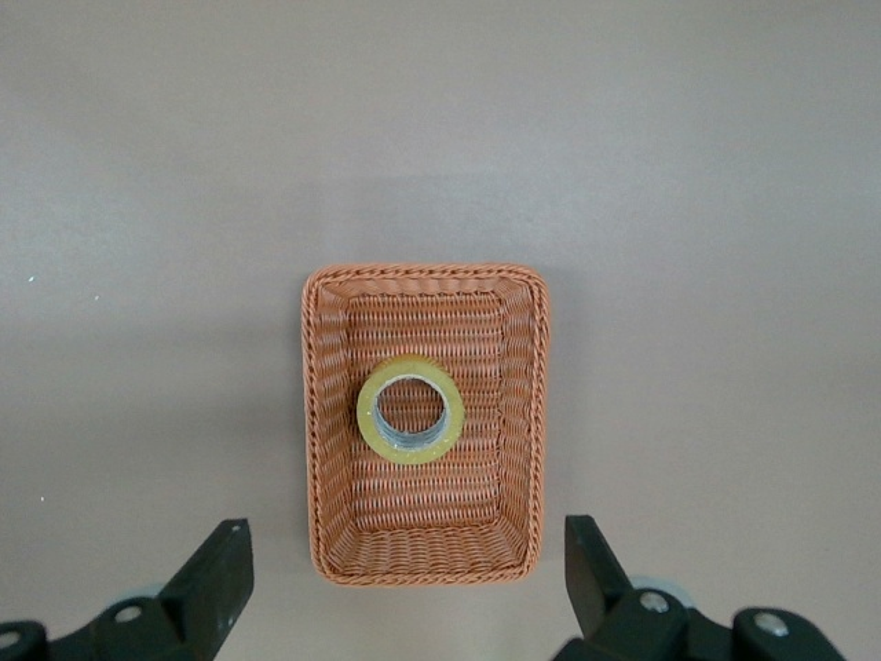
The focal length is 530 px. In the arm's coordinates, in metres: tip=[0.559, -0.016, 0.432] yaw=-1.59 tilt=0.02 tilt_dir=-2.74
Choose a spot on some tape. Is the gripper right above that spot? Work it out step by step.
Tape: at (393, 444)
Where the gripper would land: (427, 337)
Gap right in the image: about -0.038 m
Gap up in the image: about -0.106 m
Image right, in the arm's axes = (cos(yaw), sin(yaw)) = (cos(-1.59), sin(-1.59)) = (-0.019, -1.000)
Image up, in the arm's axes = (-sin(yaw), cos(yaw)) = (1.000, -0.019)
Move = gap right * image right + gap up * image up = -0.038 * (-0.019, -1.000) + (-0.106) * (1.000, -0.019) = (-0.105, 0.040) m
Goal = tip + move = (0.559, -0.016) + (-0.105, 0.040) = (0.454, 0.024) m
Distance to move = sqrt((-0.105)^2 + 0.040^2) = 0.112 m
Lined up (within 0.02 m)? 0.112 >= 0.02, so no
